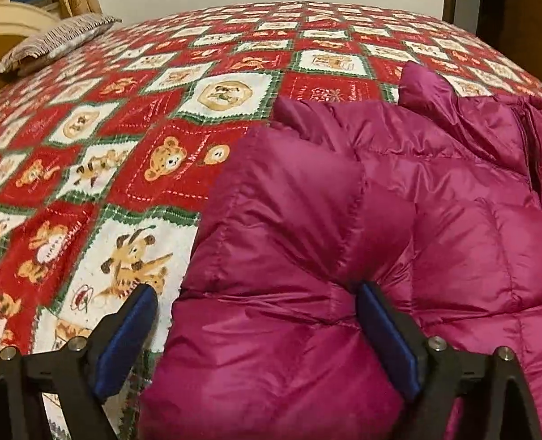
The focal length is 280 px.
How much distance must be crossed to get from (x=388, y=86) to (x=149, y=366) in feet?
0.955

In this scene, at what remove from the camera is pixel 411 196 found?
117 mm

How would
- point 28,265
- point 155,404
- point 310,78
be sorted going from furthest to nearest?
point 310,78 > point 28,265 > point 155,404

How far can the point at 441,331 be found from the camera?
3.37 inches

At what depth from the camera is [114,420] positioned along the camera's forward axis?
0.077 metres

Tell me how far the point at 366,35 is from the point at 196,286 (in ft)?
1.623

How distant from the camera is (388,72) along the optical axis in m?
0.259

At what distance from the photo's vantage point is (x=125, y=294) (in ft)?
0.382

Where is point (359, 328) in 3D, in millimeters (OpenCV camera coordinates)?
(35, 43, 100)

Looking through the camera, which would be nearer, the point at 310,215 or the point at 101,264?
the point at 310,215

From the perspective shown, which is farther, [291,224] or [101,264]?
[101,264]

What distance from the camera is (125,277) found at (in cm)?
12.3

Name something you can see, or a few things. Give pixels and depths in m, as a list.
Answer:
- striped pillow (59, 40): 0.662 m

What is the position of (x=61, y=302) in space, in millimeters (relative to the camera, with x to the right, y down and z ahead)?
(-112, 46, 113)

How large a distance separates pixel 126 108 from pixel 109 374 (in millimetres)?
269

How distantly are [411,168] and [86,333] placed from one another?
0.180 m

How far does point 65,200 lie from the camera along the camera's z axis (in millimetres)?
168

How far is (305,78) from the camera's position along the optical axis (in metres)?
0.245
